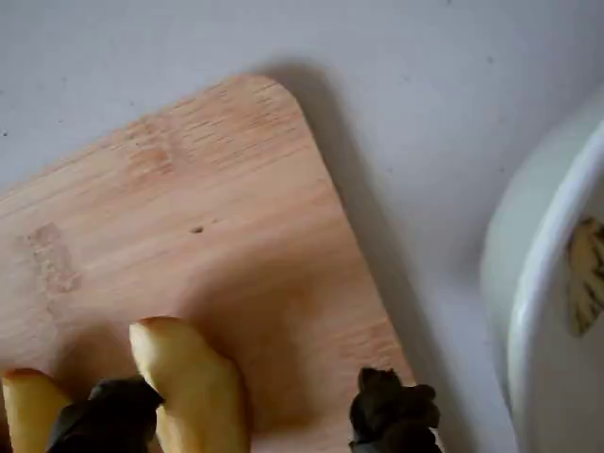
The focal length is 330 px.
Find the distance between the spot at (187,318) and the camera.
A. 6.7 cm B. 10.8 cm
B.
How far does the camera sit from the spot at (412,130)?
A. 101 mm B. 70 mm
A.
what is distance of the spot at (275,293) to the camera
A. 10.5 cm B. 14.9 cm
A.
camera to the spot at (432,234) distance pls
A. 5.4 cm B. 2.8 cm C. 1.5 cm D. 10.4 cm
D.
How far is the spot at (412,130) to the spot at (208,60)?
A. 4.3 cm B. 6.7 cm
B.
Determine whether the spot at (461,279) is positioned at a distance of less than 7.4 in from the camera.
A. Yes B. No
A.
